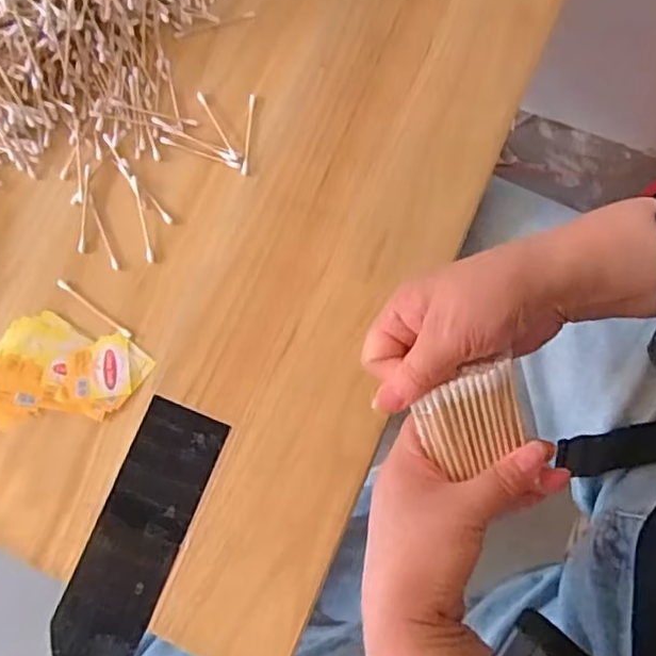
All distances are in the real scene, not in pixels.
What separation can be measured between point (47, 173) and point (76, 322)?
0.13m

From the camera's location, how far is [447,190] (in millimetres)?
495

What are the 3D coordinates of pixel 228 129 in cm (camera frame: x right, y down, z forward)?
(-8.0, -16.0, 51.7)

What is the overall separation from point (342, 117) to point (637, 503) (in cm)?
34.5

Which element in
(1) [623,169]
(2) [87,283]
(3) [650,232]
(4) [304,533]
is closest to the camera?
(3) [650,232]

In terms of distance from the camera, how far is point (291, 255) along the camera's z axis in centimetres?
48.9

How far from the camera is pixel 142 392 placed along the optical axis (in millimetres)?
474

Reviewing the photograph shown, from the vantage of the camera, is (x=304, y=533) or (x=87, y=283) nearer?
(x=304, y=533)

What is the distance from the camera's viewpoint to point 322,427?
465 mm

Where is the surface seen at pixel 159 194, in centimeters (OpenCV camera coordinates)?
(-13.2, -10.5, 51.0)

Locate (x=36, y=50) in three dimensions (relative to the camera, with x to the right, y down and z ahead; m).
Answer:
(-0.229, -0.218, 0.502)

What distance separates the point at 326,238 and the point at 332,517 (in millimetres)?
198

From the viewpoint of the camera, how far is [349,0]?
0.54 meters

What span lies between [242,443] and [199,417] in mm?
36

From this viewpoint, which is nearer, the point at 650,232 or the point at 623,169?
the point at 650,232

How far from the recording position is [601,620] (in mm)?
376

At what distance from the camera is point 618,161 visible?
39.79 inches

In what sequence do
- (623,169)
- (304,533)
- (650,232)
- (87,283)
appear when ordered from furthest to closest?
(623,169) → (87,283) → (304,533) → (650,232)

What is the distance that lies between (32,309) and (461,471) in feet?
1.09

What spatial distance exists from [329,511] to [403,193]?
9.31 inches

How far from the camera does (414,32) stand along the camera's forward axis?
0.53m

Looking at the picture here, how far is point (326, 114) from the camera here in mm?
522
